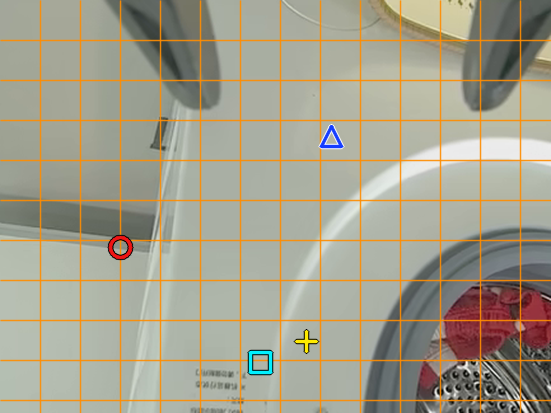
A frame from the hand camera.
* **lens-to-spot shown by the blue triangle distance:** 46.6 centimeters
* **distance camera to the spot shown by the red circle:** 107.4 centimeters
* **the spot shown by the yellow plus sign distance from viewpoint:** 40.9 centimeters
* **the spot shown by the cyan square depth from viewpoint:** 38.1 centimeters
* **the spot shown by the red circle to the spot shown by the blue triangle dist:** 68.1 centimeters
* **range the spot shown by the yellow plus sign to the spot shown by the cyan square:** 3.9 centimeters
